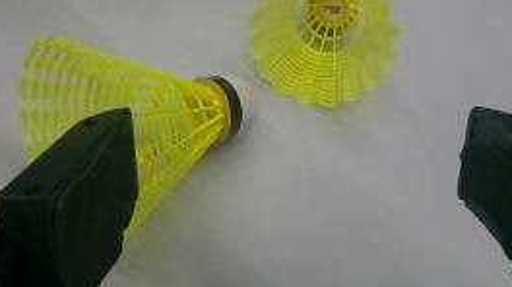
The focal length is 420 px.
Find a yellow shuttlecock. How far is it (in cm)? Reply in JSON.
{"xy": [322, 28], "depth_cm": 23.0}
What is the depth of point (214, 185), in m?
0.161
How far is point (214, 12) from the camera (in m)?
0.227
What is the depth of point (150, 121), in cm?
12.3
